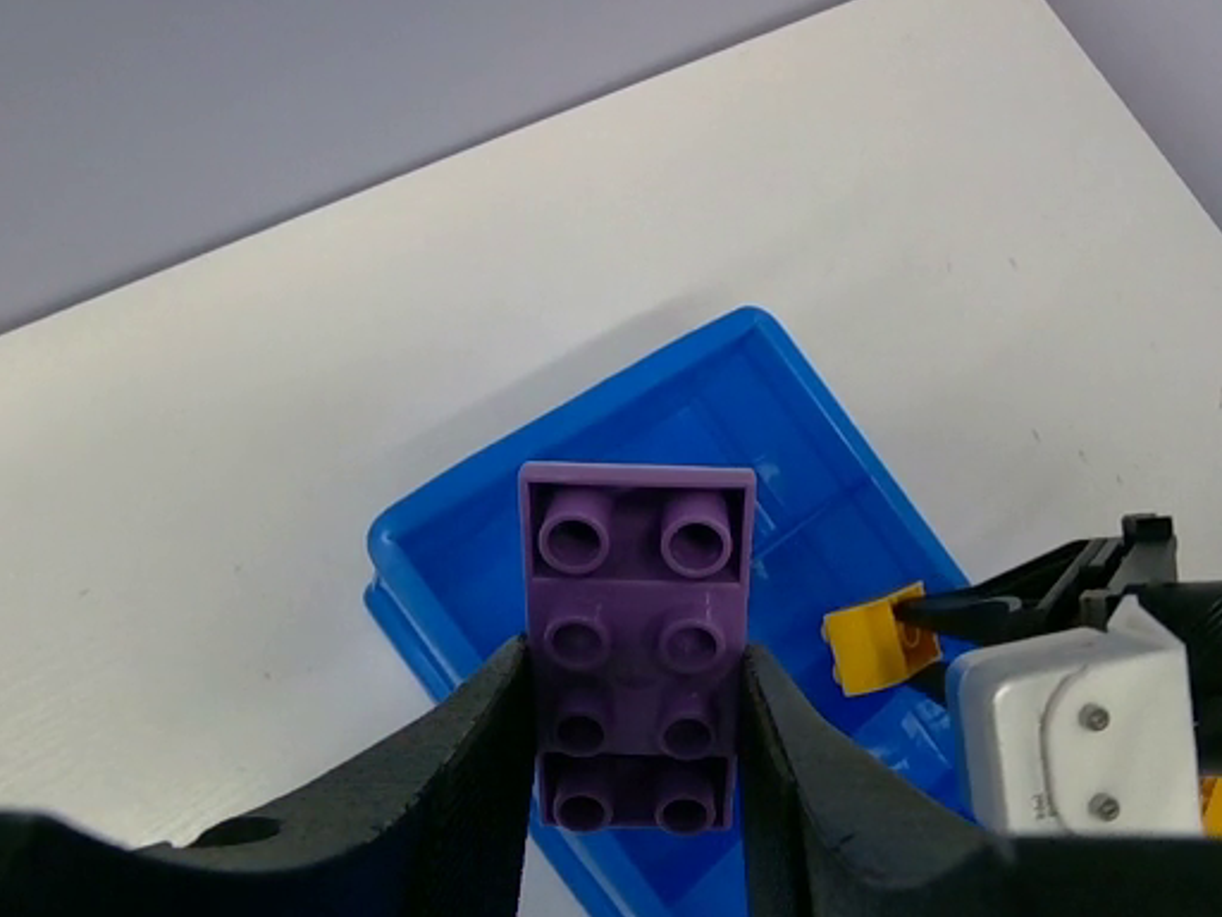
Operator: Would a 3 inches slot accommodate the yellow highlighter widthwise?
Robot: no yellow highlighter in view
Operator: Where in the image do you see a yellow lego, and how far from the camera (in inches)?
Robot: (x=874, y=648), 14 inches
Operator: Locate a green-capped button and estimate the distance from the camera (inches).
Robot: not visible
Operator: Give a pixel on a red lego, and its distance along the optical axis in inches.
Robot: no red lego in view
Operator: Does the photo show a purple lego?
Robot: yes
